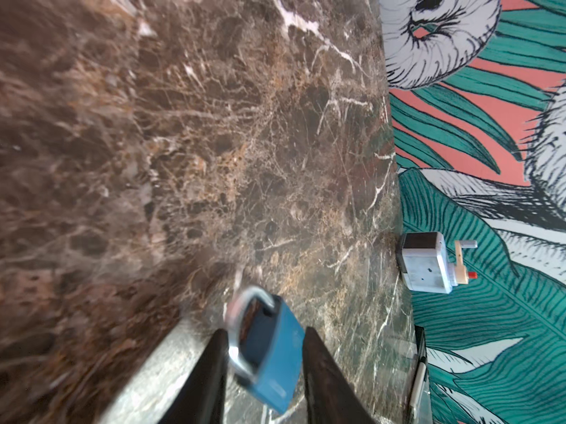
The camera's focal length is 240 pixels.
(1) How much farther forward along the gripper's axis is the blue padlock near (265,358) than the fingertips (centimeters)?
Solution: 1.1 centimeters
(2) How big a vertical shift, in the gripper's frame, aims the gripper at the blue padlock near (265,358) (centimeters)?
Solution: 2.7 centimeters down
(3) Is the blue padlock near (265,358) left or right of the gripper, and by how much (centimeters)?
Solution: 0.3 centimeters right
